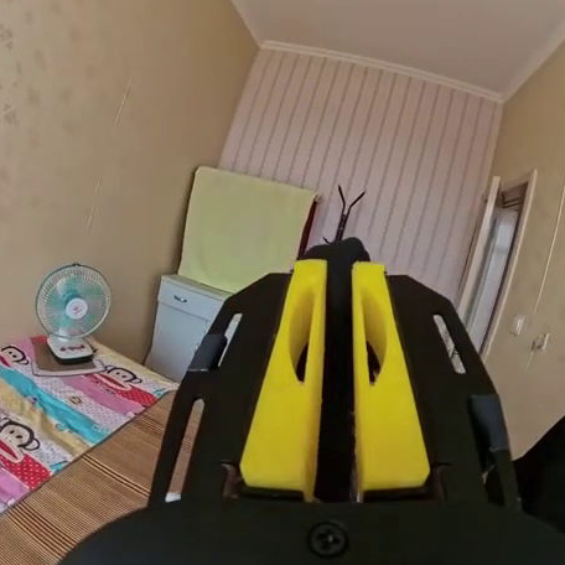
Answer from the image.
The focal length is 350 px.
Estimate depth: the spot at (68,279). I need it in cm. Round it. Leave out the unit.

125

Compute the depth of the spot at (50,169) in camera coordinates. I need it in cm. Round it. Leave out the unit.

126

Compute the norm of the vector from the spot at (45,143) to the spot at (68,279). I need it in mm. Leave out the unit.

551

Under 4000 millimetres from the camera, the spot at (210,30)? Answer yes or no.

yes

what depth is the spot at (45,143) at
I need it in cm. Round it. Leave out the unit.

118

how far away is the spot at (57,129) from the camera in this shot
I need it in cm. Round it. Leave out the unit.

122

